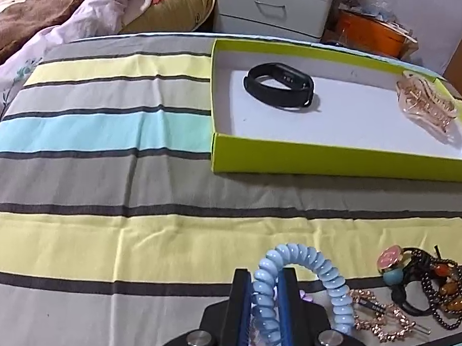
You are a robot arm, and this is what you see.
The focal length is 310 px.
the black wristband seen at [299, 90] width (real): 6.4 cm.
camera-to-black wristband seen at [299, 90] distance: 26.3 cm.
